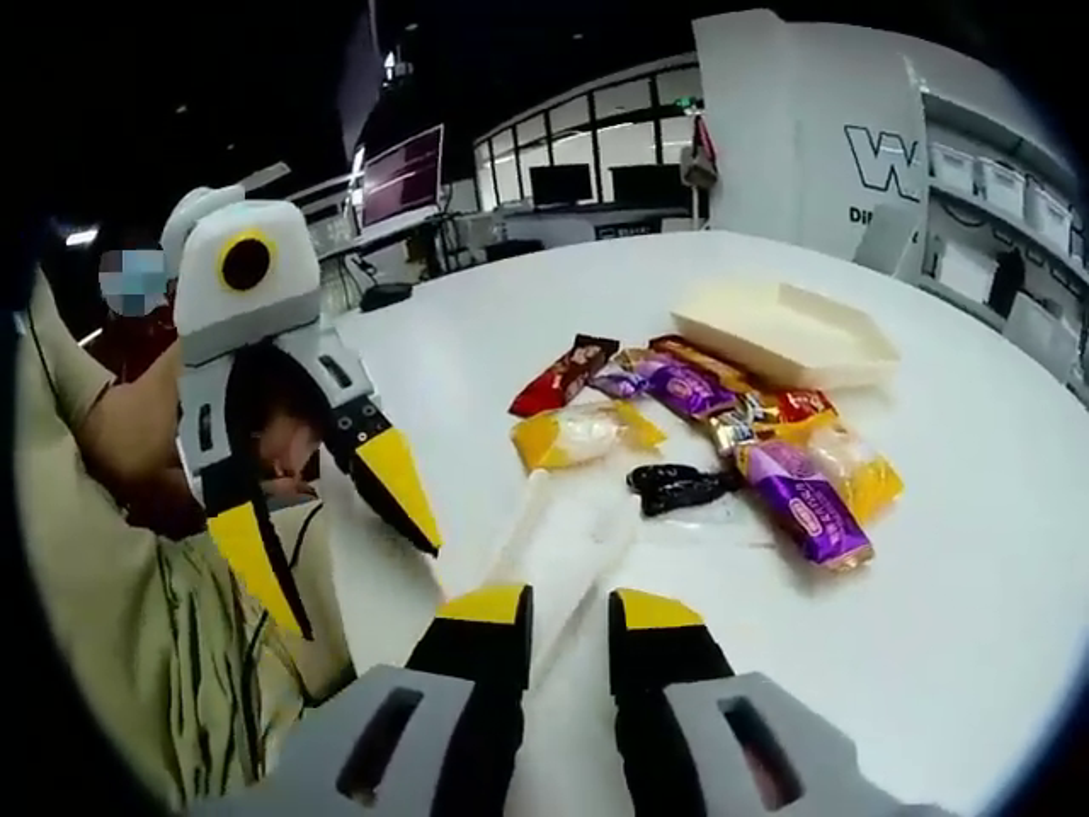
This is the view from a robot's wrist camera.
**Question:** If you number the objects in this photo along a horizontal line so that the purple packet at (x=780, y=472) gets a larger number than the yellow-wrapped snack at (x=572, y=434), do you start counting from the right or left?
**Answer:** left

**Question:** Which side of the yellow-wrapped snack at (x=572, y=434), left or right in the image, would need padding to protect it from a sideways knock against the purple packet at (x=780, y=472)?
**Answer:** right

